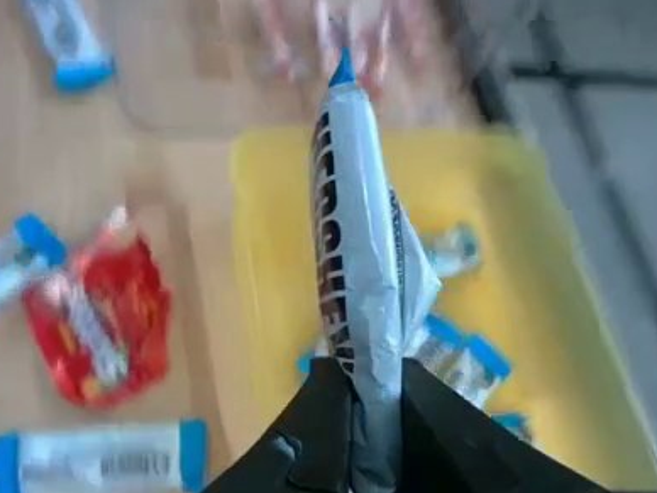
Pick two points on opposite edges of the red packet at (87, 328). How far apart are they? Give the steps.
Real size: about 6.8 cm
Edges: (41, 350), (168, 291)
Size in pixels = sqrt((168 - 41)^2 + (350 - 291)^2) = 140 px
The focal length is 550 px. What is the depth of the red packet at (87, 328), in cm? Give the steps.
Distance from the camera = focal length * real size / size in pixels = 550 * 6.8 / 140 = 26.7 cm
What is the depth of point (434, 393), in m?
0.087
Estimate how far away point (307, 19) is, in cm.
41.1
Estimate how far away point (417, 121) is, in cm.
40.0
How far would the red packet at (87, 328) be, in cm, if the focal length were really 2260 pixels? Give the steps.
Distance from the camera = focal length * real size / size in pixels = 2260 * 6.8 / 140 = 109.8 cm
